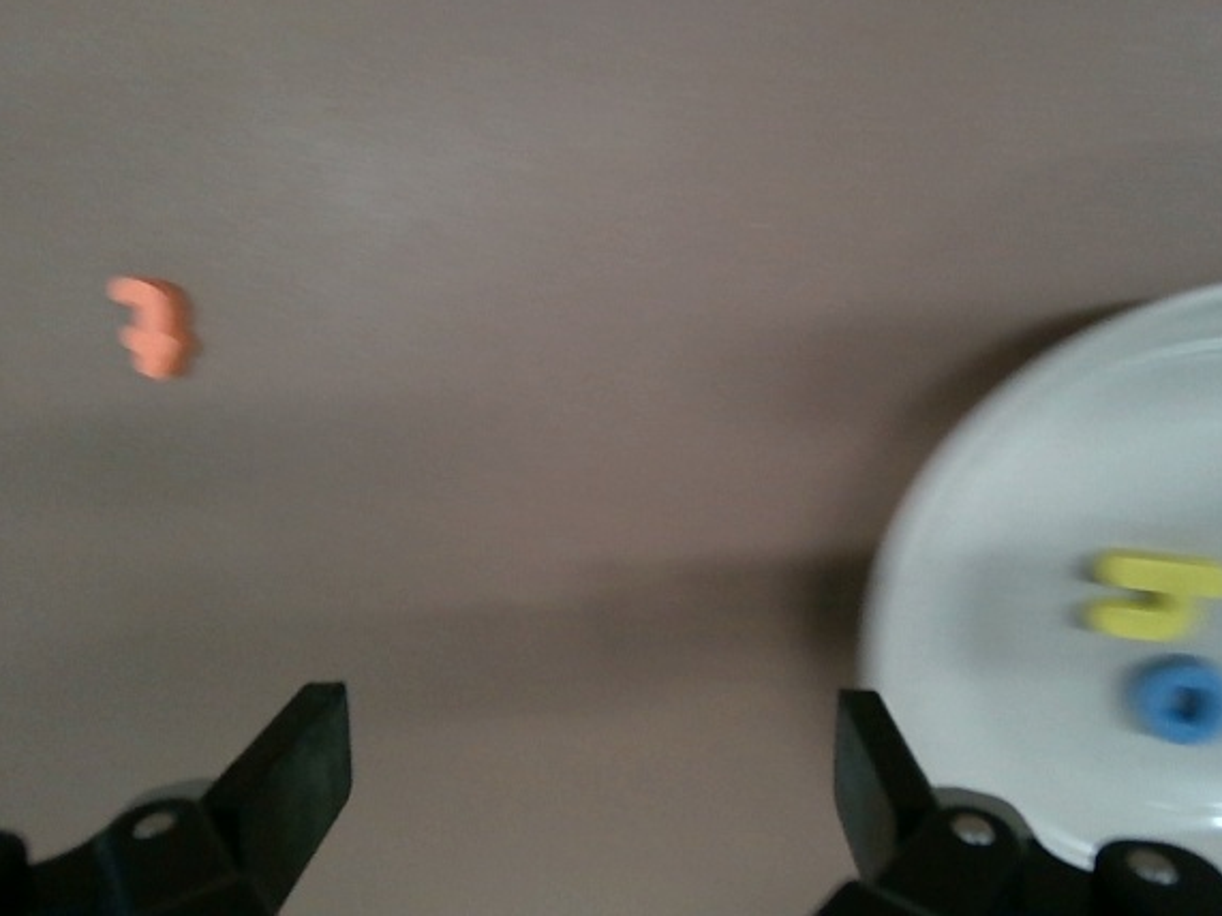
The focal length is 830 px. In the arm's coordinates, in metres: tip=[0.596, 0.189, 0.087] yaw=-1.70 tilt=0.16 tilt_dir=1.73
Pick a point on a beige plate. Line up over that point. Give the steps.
Beige plate: pixel (994, 510)
Spot straight below the gripper: (660, 552)
Error right in the image ≈ 0.095 m
Error up in the image ≈ 0.019 m
Image right, in the arm's axes = (cos(yaw), sin(yaw)) = (cos(-1.70), sin(-1.70)) = (-0.129, -0.992)
Image up, in the arm's axes = (-sin(yaw), cos(yaw)) = (0.992, -0.129)
Move = error right × image right + error up × image up = 0.095 × (-0.129, -0.992) + 0.019 × (0.992, -0.129) = (0.007, -0.097) m
Goal = tip + move = (0.596, 0.189) + (0.007, -0.097) = (0.603, 0.092) m
Length of the move = √(0.007² + (-0.097)²) = 0.097 m
Already lined up (within 0.02 m)? 0.097 ≥ 0.02, so no
